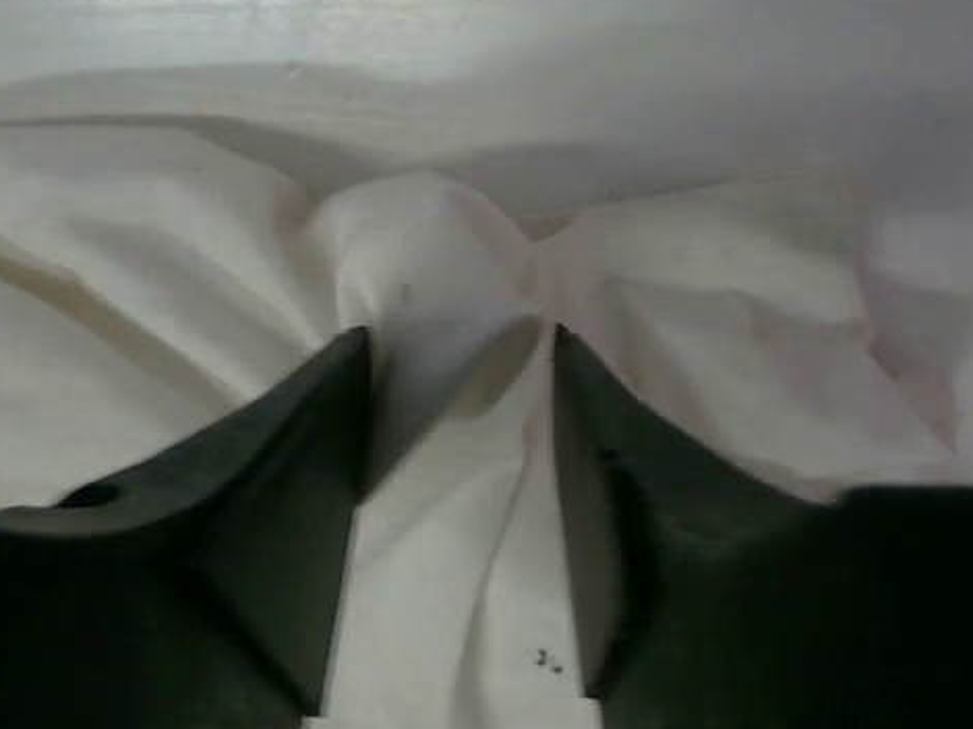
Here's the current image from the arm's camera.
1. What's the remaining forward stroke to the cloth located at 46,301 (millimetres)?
39 mm
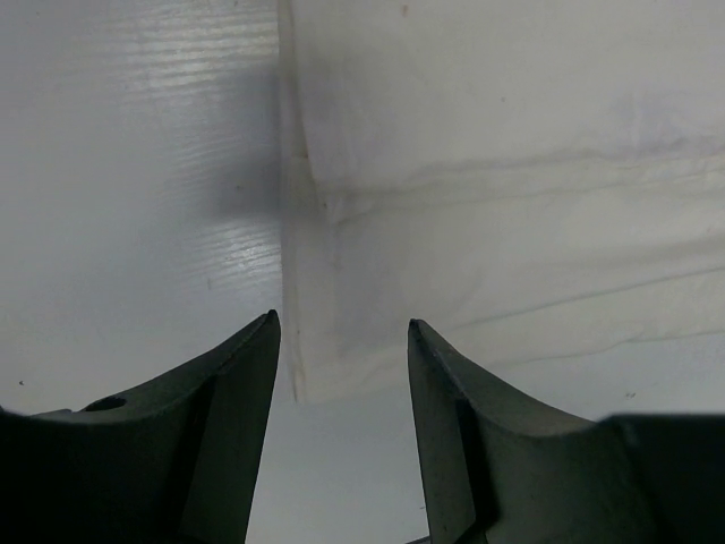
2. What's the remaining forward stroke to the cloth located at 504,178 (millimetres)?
114 mm
